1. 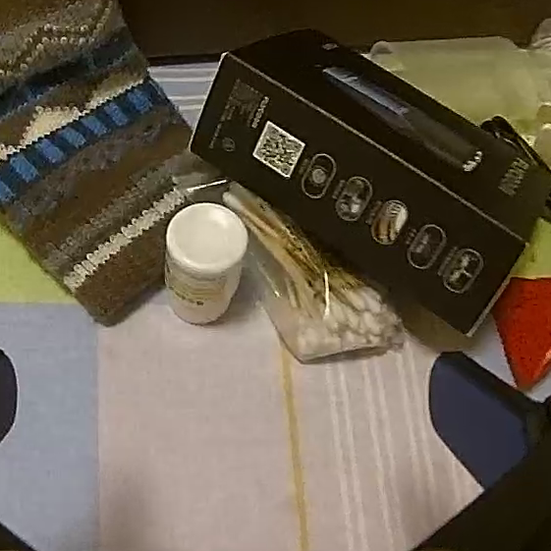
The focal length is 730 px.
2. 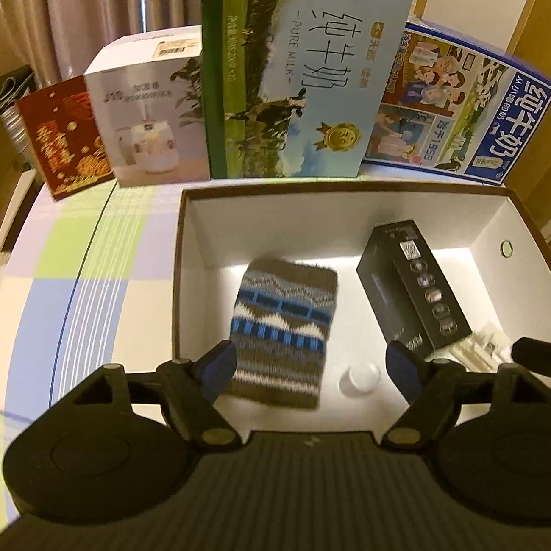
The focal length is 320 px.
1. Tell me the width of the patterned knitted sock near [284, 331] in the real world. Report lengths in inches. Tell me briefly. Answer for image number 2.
Somewhere near 3.5 inches.
